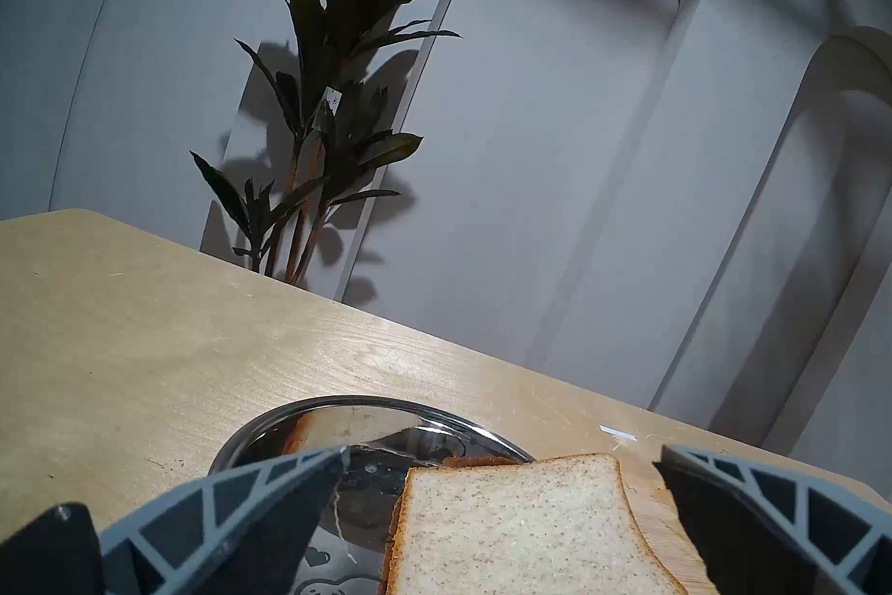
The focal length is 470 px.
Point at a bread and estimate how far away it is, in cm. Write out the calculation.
Location: (534, 550)
Opposite edges: (385, 565), (647, 545)
Span in pixels = √((647 − 385)² + (565 − 545)²) = 263 px
Actual span ≈ 12.5 cm
Depth = focal length × actual span ÷ span in pixels = 470 × 12.5 ÷ 263 = 22.3 cm
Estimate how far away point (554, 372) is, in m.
1.816
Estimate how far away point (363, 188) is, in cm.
161.9
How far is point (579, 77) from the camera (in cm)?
168.5
